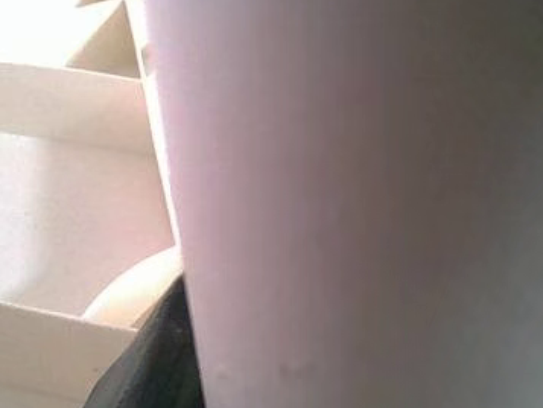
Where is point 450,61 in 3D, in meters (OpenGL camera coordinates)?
(0.013, 0.010, -0.042)

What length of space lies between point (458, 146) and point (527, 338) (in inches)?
0.77

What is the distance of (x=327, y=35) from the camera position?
0.145 ft

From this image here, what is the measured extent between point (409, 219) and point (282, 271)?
0.043 feet

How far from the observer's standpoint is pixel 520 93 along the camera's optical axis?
42 millimetres

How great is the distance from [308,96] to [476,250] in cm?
1.8

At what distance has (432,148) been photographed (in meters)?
0.045

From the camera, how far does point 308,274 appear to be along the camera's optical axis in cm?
5.4

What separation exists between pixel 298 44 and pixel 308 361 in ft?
0.094

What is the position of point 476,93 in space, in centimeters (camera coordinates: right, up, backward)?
(1.5, 0.8, -4.3)

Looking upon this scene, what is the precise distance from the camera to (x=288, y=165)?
0.165 ft

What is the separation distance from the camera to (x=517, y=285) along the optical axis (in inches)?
1.95

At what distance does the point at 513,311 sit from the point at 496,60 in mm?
22

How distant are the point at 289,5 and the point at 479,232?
0.023 m

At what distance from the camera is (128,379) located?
0.063m

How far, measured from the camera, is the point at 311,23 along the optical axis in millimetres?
44

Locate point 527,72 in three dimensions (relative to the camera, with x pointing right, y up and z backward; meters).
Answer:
(0.018, 0.009, -0.041)

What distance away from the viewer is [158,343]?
0.065 m
